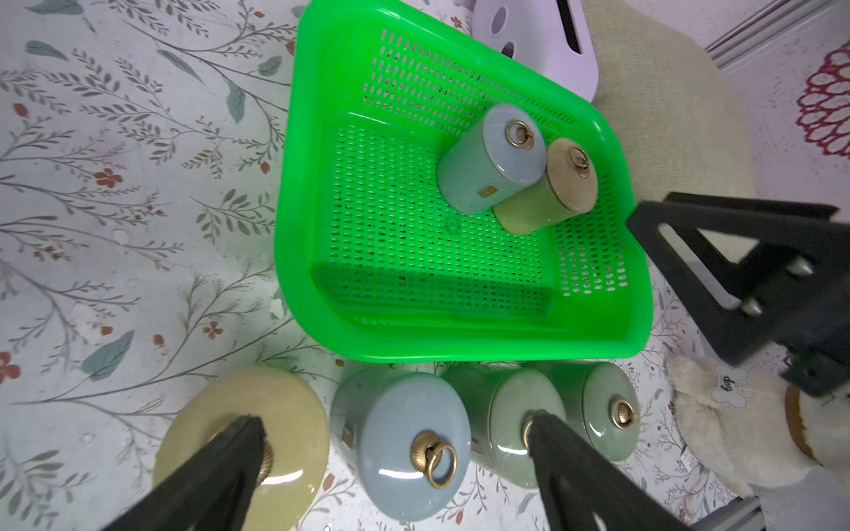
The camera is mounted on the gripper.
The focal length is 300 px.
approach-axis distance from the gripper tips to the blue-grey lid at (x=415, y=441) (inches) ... 2.0
